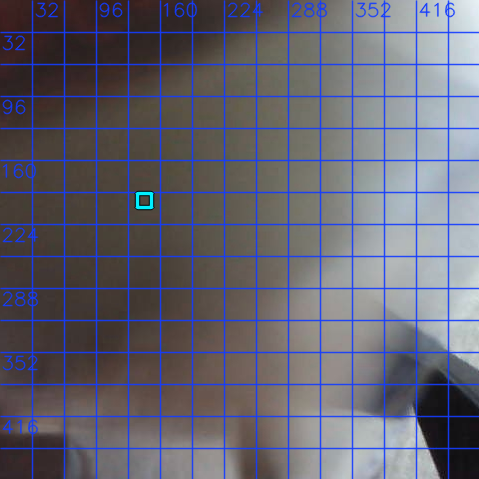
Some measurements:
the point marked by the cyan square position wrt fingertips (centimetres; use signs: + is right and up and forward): -5.6, 1.6, 8.7
